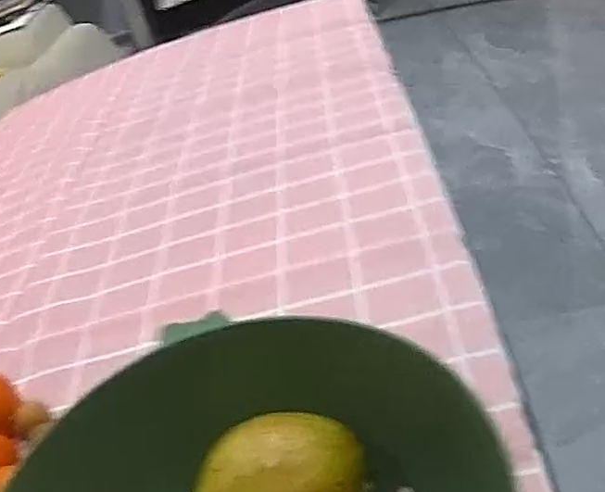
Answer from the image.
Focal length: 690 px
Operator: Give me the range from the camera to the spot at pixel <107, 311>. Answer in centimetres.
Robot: 47.8 centimetres
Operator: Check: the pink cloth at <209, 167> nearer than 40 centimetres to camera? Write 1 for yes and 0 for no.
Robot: 0
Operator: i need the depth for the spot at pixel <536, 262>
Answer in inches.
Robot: 40.9 inches
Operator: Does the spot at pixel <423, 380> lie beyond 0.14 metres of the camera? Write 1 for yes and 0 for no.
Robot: 1
